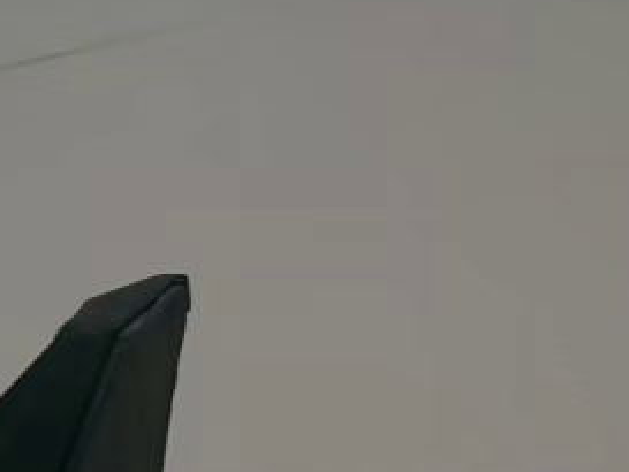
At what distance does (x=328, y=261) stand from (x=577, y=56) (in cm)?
15.7

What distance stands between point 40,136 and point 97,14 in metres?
0.105

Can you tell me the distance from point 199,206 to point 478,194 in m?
0.096

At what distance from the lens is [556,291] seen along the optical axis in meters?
0.266

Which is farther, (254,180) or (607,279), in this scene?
(254,180)

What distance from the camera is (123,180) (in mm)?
336

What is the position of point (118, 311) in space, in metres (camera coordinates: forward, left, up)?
(0.107, 0.023, -0.009)

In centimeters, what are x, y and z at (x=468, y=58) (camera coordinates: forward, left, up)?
(37.9, -6.5, 7.4)

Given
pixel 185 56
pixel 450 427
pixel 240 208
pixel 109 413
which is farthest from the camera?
pixel 185 56

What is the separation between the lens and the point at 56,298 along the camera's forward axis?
0.289 meters

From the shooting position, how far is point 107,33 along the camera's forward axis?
43.1 centimetres

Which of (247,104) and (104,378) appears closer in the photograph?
(104,378)

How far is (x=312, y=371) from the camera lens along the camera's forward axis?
25.3 cm

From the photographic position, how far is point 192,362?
260 millimetres

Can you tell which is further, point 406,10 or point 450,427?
point 406,10

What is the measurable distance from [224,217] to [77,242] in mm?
49

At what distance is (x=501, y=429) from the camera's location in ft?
0.752

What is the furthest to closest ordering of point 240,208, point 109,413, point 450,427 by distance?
point 240,208, point 450,427, point 109,413

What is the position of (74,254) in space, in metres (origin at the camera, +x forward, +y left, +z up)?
(0.305, 0.078, -0.006)

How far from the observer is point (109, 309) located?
0.108 meters

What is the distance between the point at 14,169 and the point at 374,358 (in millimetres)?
171

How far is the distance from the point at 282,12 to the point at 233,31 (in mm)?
26

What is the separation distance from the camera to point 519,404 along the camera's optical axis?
0.772 ft
